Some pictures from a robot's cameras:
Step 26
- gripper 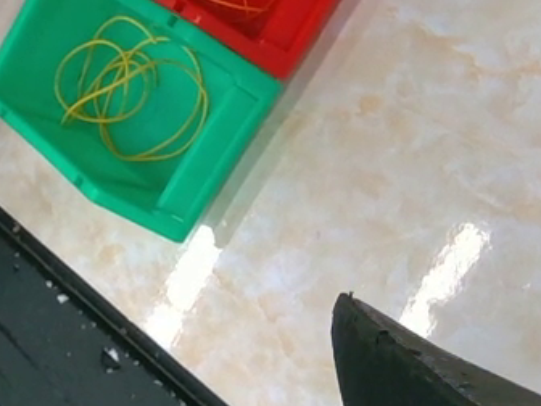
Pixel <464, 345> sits 0.358 metres from the camera.
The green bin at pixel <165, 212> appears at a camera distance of 0.397 metres.
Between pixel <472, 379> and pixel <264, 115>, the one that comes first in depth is pixel <472, 379>.
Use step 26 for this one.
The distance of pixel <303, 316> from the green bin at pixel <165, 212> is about 0.108 metres.
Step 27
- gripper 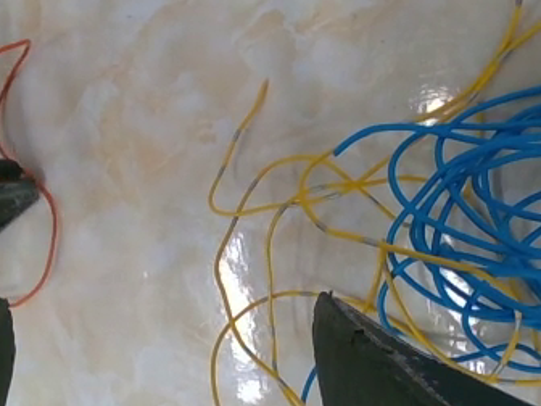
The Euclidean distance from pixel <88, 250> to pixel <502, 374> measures 0.167 metres.
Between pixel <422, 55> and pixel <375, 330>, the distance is 0.100 metres.
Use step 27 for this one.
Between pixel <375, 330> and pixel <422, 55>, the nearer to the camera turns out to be pixel <375, 330>.
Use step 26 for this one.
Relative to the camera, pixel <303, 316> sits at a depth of 0.396 metres.
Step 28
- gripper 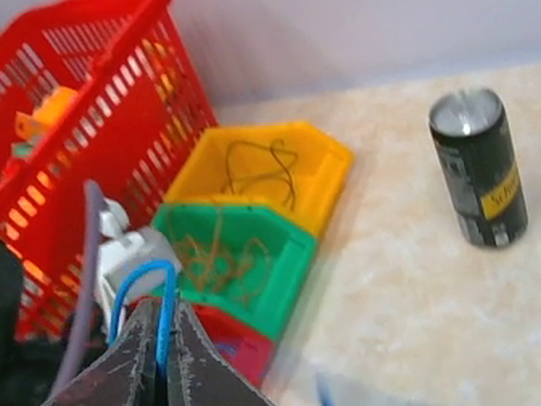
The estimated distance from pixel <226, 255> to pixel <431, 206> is 0.223 metres.
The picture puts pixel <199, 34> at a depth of 0.881 metres.
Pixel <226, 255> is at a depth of 0.716 metres.
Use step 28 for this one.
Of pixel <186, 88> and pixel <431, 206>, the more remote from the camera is pixel <186, 88>.
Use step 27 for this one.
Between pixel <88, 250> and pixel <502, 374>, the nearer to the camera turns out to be pixel <502, 374>.
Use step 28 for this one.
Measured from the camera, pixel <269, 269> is 0.686 metres away.
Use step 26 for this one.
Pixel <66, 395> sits 0.455 metres from the camera.
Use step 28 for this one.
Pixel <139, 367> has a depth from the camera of 0.097 metres.
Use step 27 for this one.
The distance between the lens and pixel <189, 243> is 0.243 metres.
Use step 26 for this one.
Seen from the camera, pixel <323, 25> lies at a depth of 0.415 metres.
